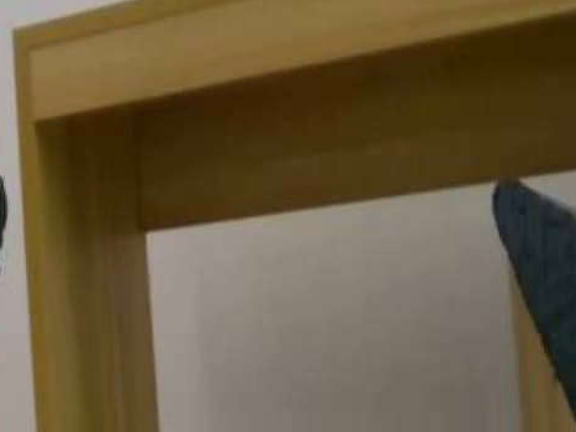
Report the depth value at the spot at (530, 167).
94.9 cm
Report the depth value at the spot at (308, 93).
97.1 cm
Report the depth value at the spot at (438, 328).
125.8 cm
Report the depth value at the spot at (180, 215).
105.3 cm
Report the depth value at the spot at (463, 209).
126.0 cm
